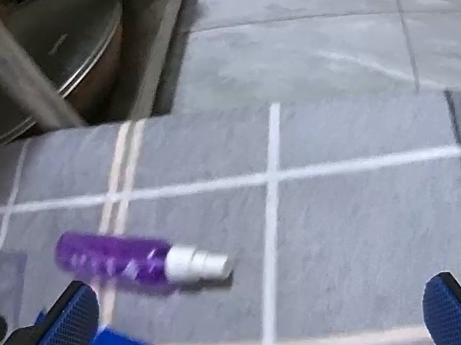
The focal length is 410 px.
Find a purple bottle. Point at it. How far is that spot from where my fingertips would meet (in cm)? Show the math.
Where the fingertips would meet: pixel (266, 283), depth ≈ 12.9 cm
Purple bottle: pixel (147, 262), depth ≈ 25.0 cm
Forward = object depth - fingertip depth = 25.0 - 12.9 = 12.1 cm
Right of the fingertips ≈ -7.4 cm
Down from the fingertips ≈ 2.3 cm
Total distance = √(forward² + right² + down²) = √(12.1² + (-7.4)² + 2.3²) = 14.4 cm
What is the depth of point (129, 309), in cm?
26.4
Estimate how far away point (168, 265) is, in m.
0.248
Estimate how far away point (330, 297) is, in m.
0.241
